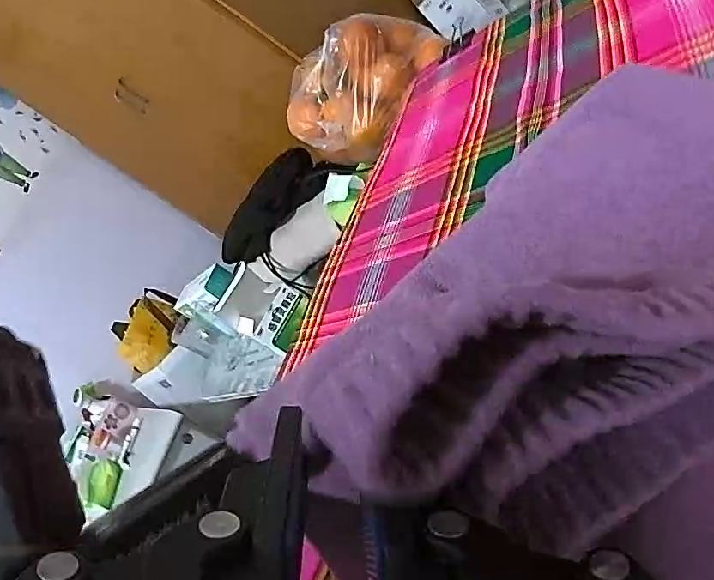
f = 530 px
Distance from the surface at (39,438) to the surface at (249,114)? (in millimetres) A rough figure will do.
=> 1101
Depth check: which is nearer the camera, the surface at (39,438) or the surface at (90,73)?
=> surface at (39,438)
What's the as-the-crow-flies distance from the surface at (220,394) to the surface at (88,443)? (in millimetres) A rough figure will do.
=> 535
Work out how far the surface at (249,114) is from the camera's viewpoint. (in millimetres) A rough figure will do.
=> 1152
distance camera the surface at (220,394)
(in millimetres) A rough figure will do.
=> 912
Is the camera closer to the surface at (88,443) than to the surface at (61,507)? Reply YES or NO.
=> NO
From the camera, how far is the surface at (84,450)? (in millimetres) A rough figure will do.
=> 1158
